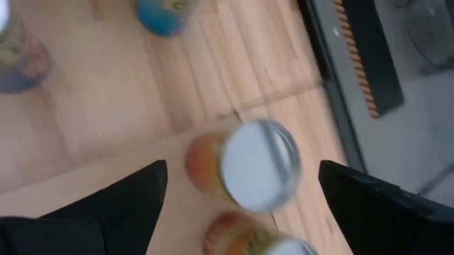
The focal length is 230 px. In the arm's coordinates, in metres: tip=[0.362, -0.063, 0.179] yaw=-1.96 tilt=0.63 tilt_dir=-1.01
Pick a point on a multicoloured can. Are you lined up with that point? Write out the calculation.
Multicoloured can: at (24, 54)
Where the gripper would land if lowered vertically: (181, 164)
Gap right in the image ≈ -0.133 m
Gap up in the image ≈ 0.087 m
Image right, in the arm's axes = (cos(yaw), sin(yaw)) = (cos(-1.96), sin(-1.96)) = (-0.379, -0.925)
Image up, in the arm's axes = (-sin(yaw), cos(yaw)) = (0.925, -0.379)
Move = gap right · image right + gap up · image up = -0.133 · (-0.379, -0.925) + 0.087 · (0.925, -0.379) = (0.131, 0.090) m
New position = tip + move = (0.362, -0.063) + (0.131, 0.090) = (0.493, 0.027) m
Length of the move = √(0.131² + 0.090²) = 0.159 m
Lined up (within 0.02 m)? 0.159 ≥ 0.02, so no
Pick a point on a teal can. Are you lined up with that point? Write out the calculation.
Teal can: at (163, 14)
Where the gripper would land if lowered vertically: (181, 164)
Gap right in the image ≈ -0.026 m
Gap up in the image ≈ 0.160 m
Image right, in the arm's axes = (cos(yaw), sin(yaw)) = (cos(-1.96), sin(-1.96)) = (-0.379, -0.925)
Image up, in the arm's axes = (-sin(yaw), cos(yaw)) = (0.925, -0.379)
Move = gap right · image right + gap up · image up = -0.026 · (-0.379, -0.925) + 0.160 · (0.925, -0.379) = (0.158, -0.037) m
New position = tip + move = (0.362, -0.063) + (0.158, -0.037) = (0.520, -0.100) m
Length of the move = √(0.158² + (-0.037)²) = 0.162 m
Lined up (within 0.02 m)? 0.162 ≥ 0.02, so no
